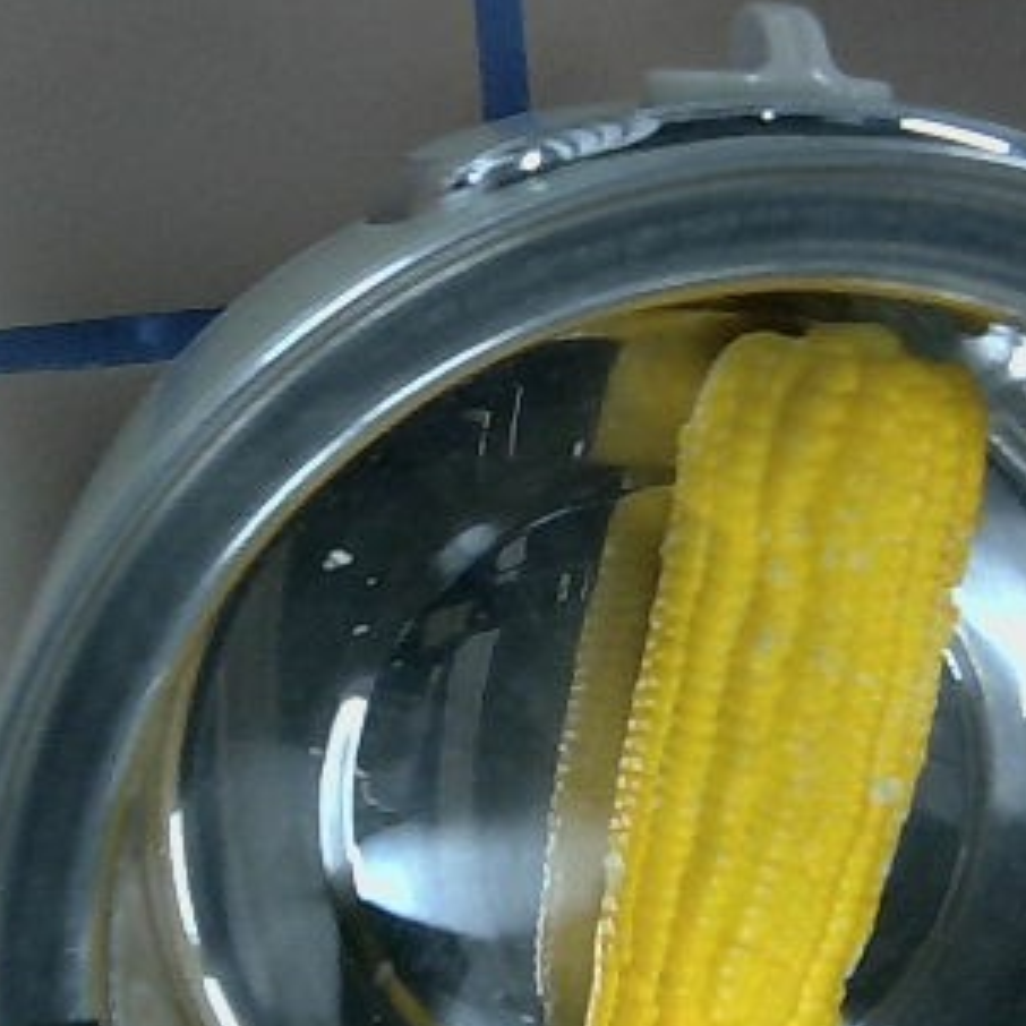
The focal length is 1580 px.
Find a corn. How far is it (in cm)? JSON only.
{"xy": [834, 450], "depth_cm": 24.5}
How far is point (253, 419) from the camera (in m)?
0.20
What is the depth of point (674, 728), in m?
0.25
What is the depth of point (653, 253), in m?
0.21
